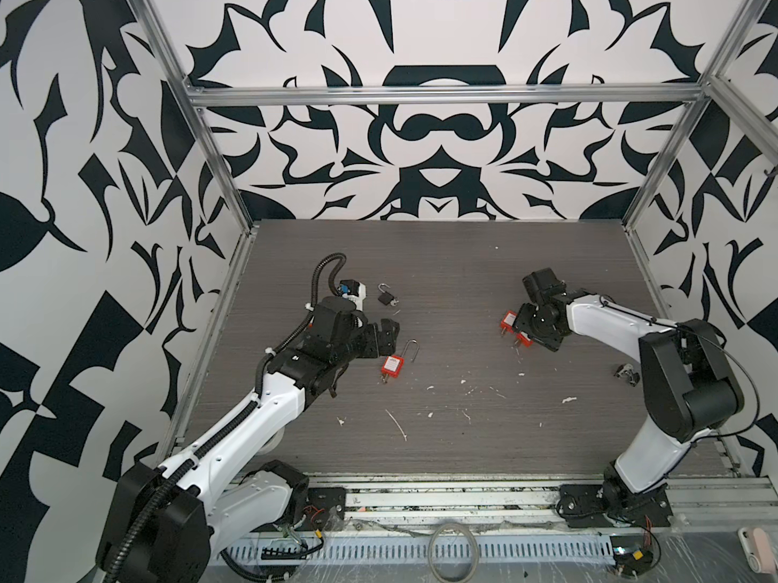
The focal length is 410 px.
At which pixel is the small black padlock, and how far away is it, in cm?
(386, 297), 106.6 cm
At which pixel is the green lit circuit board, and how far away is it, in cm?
(631, 553), 71.8 cm
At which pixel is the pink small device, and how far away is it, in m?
(755, 543), 0.689 m
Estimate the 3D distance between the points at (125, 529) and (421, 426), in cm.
54.8
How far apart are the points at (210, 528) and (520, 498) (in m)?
0.546
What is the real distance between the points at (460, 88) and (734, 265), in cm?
72.4
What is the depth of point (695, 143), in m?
1.019
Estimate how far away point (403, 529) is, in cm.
74.3
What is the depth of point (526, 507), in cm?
76.8
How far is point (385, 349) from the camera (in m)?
0.754
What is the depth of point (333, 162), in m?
1.131
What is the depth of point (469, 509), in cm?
76.2
